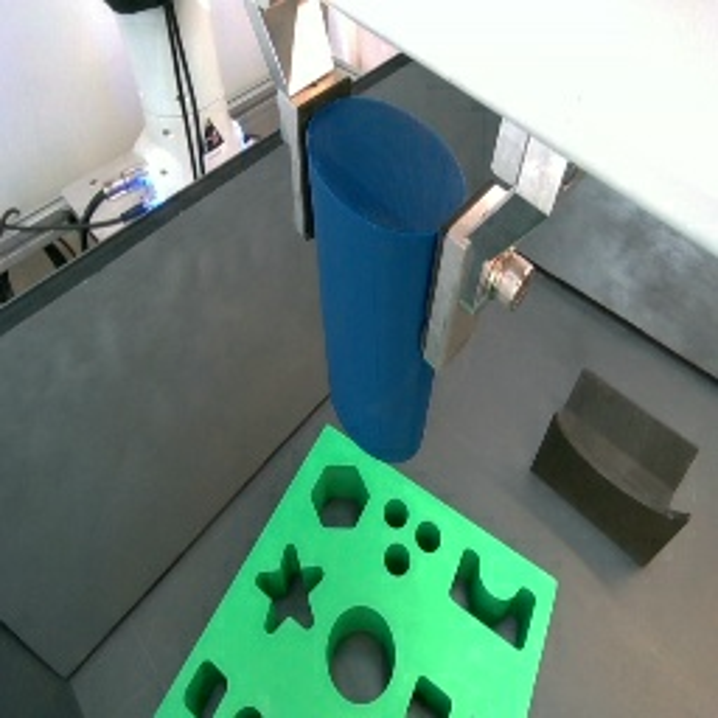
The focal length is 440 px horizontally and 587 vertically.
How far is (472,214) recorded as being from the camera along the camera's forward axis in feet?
0.363

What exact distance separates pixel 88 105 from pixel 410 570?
30.95 inches

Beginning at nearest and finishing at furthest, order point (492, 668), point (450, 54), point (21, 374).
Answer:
point (450, 54) < point (492, 668) < point (21, 374)

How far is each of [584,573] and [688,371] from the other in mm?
263

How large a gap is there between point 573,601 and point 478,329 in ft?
0.859

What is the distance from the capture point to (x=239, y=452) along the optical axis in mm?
454

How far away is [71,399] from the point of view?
37.5 cm

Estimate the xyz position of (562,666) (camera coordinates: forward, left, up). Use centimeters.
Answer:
(37.0, -18.1, -19.4)

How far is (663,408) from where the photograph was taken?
1.642ft

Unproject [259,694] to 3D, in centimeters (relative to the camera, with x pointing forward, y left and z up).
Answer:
(32.0, 6.7, -18.3)

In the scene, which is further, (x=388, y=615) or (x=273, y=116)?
(x=273, y=116)

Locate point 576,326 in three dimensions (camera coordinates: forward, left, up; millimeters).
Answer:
(567, -293, 35)

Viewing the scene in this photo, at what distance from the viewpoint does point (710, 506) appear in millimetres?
440

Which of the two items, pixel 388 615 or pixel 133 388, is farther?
pixel 133 388

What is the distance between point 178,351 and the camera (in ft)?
1.389

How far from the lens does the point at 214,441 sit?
1.442ft

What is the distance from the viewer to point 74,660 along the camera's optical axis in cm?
37.0

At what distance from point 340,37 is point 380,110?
98.1 cm

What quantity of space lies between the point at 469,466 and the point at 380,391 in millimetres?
341

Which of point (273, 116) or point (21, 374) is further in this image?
point (273, 116)

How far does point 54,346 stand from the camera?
369mm

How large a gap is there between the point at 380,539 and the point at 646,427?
0.983ft

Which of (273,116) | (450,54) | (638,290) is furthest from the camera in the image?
(273,116)
